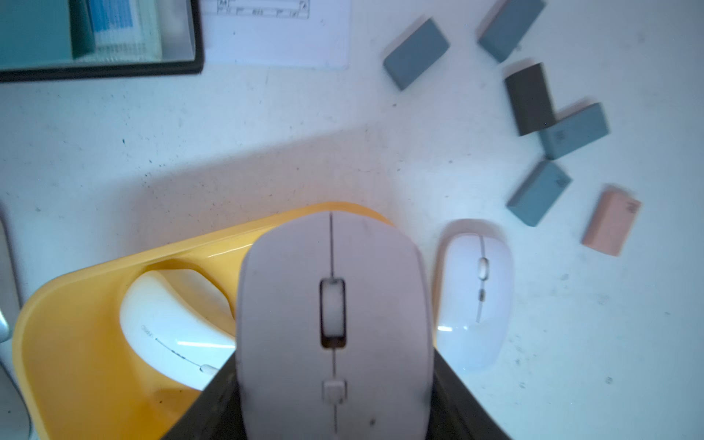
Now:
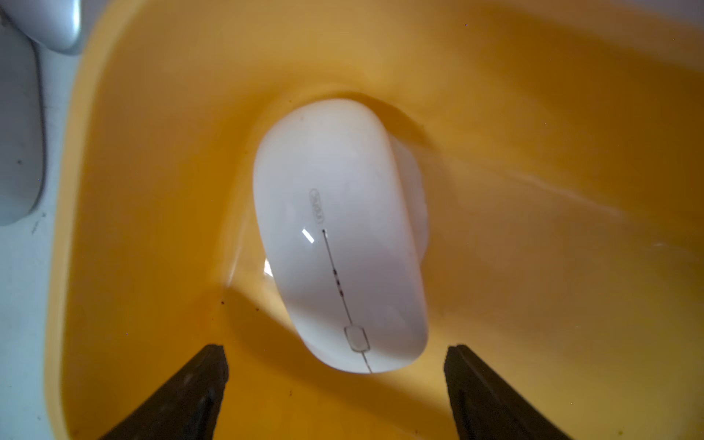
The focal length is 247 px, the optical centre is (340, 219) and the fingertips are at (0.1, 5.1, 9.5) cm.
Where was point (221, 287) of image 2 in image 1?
[152, 395]
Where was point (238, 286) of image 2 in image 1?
[161, 387]
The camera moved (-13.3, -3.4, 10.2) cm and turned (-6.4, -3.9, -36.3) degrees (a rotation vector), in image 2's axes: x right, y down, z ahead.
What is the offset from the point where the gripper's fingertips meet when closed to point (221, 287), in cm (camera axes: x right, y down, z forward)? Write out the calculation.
Match in image 1: (152, 395)
Lens distortion: small, but non-square pixels can throw off triangulation
Depth by eye ≈ 13.8 cm
Right of the camera ≈ -6.7 cm
Down from the camera ≈ 3.6 cm
From the fingertips = (right, down, depth) - fingertips = (-6.7, 3.6, 13.8) - (0.1, 5.1, 9.5) = (-6.8, -1.5, 4.3) cm
Between the fingers? no
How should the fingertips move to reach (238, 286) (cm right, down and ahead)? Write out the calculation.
Match in image 1: (161, 387)
Lens distortion: small, but non-square pixels can throw off triangulation
Depth by eye ≈ 13.8 cm
Right of the camera ≈ -5.7 cm
Down from the camera ≈ 3.5 cm
From the fingertips = (right, down, depth) - fingertips = (-5.7, 3.5, 13.8) - (0.1, 5.1, 9.5) = (-5.8, -1.6, 4.3) cm
Between the fingers? no
